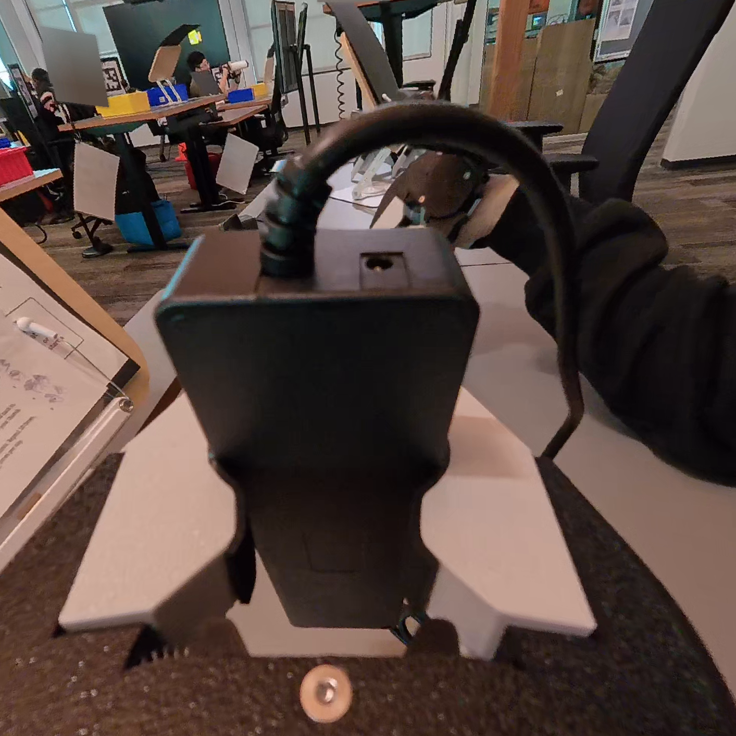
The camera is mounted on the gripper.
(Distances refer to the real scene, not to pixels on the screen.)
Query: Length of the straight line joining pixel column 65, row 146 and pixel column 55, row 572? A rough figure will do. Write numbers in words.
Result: Three hundred ninety-nine centimetres
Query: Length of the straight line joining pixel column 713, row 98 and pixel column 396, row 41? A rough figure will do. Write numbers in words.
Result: Two hundred forty-five centimetres
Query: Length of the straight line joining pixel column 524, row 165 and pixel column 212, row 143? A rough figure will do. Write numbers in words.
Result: Five hundred twenty-three centimetres
